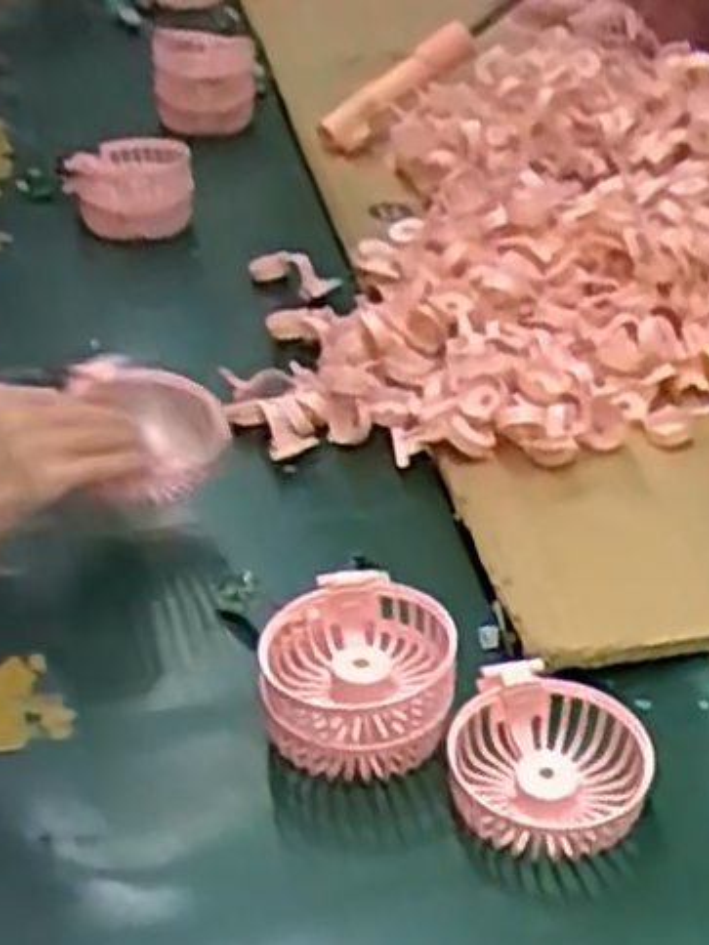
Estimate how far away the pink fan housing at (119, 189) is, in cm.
98.8
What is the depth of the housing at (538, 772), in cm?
62.5
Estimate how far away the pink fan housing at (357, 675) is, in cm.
65.0
